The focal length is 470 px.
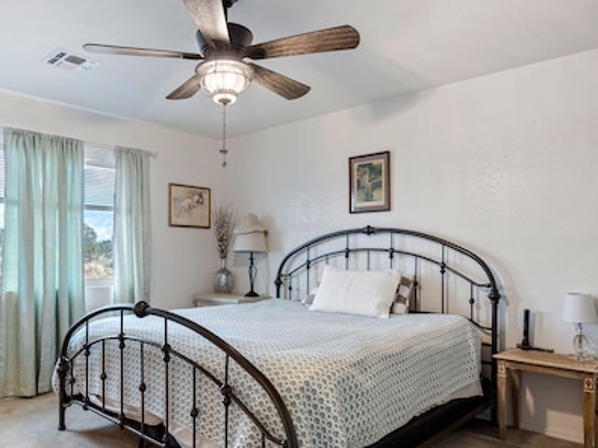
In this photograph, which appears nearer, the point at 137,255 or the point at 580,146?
the point at 580,146

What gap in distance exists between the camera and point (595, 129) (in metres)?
3.18

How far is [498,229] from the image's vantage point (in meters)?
3.51

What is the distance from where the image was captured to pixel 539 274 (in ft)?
10.9

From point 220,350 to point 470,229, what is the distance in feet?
7.67

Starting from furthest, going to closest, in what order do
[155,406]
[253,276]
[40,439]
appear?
[253,276] → [40,439] → [155,406]

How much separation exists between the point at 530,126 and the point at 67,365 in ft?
11.5

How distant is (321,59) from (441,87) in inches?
42.5

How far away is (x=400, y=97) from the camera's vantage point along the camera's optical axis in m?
4.03

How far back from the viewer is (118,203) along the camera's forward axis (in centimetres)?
435

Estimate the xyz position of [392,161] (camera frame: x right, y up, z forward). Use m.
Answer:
(0.78, 0.52, 4.07)

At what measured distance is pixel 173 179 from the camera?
486 cm

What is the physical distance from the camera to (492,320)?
3.43 m

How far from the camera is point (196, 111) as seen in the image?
4.37 m

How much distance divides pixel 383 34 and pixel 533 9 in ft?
2.56

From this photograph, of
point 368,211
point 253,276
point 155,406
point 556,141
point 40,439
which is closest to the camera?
point 155,406

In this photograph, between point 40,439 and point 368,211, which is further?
point 368,211

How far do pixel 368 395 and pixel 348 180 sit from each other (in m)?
2.55

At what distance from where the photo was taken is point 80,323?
9.16ft

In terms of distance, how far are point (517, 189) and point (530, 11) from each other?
3.92ft

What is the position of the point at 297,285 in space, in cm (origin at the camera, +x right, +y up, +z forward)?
(-2, -61, 459)

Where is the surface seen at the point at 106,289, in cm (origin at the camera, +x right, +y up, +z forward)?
(-182, -62, 424)

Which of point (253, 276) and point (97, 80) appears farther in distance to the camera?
point (253, 276)
